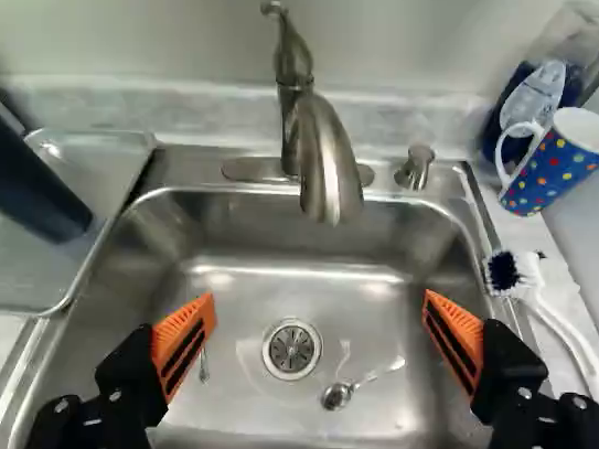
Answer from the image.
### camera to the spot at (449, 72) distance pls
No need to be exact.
406 millimetres

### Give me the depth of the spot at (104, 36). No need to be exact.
414 millimetres

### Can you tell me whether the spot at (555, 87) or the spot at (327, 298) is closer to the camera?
The spot at (555, 87)

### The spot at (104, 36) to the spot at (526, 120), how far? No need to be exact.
632 millimetres

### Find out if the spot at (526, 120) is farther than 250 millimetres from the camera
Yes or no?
Yes

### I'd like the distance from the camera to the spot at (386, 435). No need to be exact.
396 millimetres

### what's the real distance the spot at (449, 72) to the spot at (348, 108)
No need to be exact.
164 millimetres

